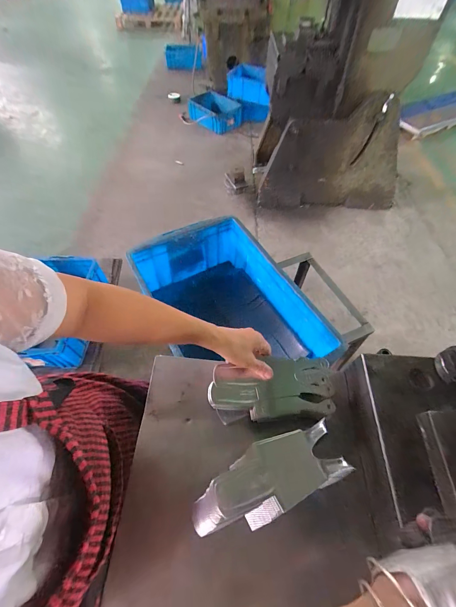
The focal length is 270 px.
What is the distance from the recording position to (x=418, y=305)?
4.736 ft

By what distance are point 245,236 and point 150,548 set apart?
62.1 cm

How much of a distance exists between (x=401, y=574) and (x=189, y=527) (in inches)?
10.33

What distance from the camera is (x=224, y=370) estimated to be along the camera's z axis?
17.69 inches

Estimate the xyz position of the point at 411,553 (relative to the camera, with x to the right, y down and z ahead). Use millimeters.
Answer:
(155, 211, 225)

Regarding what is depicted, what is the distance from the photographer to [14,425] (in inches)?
8.00

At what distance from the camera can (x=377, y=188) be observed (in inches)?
69.94

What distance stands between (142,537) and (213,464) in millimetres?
126

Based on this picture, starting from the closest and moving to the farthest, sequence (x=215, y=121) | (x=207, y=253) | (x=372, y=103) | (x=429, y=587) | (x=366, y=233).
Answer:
(x=429, y=587) < (x=207, y=253) < (x=372, y=103) < (x=366, y=233) < (x=215, y=121)

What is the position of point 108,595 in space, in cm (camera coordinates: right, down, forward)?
(-14.6, 35.8, 32.4)

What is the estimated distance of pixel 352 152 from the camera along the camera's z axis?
1582mm

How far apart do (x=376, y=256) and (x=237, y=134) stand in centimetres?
172.0

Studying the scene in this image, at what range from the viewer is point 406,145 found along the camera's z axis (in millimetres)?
2227

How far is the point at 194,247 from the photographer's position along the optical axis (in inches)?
28.88

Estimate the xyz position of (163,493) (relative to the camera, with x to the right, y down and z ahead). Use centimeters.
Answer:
(-9.3, 27.7, 38.6)

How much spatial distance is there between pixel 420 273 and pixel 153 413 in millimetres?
1707

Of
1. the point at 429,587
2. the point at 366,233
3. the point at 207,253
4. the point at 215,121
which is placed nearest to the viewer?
the point at 429,587

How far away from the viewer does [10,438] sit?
19.8cm

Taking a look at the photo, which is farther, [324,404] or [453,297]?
[453,297]

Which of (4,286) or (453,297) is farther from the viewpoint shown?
(453,297)

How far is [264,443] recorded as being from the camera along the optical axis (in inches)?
14.28

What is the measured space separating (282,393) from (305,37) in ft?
5.52

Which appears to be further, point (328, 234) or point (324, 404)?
point (328, 234)
